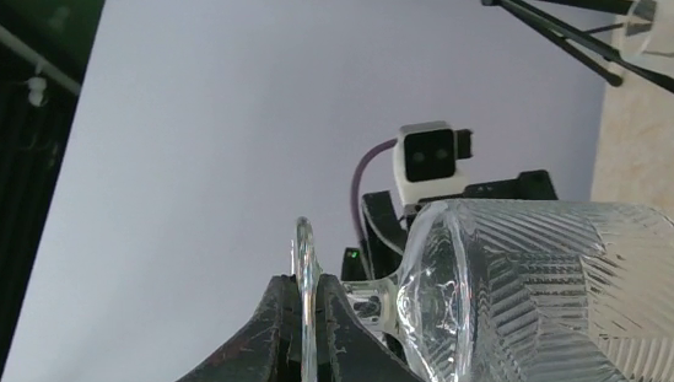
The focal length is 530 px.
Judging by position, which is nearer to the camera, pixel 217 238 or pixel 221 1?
pixel 217 238

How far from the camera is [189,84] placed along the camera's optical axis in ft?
3.214

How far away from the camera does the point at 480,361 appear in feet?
0.483

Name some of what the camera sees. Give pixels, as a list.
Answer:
- glass goblet (564, 299)

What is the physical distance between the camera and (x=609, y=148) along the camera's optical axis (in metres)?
0.845

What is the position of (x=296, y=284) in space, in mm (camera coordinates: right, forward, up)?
(-10, 125, -22)

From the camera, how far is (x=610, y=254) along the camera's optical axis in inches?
6.17

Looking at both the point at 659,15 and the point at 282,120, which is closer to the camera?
the point at 659,15

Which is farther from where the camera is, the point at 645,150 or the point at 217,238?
the point at 217,238

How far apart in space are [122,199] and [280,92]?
0.347 meters

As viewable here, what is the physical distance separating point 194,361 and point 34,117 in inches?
85.30

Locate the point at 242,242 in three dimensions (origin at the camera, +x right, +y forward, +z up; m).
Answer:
(-0.168, 0.935, -0.091)

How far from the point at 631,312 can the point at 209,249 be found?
846mm

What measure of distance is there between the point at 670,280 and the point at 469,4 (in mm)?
931

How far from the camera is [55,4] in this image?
1843mm

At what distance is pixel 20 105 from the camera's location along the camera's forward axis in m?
2.466

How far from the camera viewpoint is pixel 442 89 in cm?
97.0

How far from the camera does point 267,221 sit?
36.98 inches
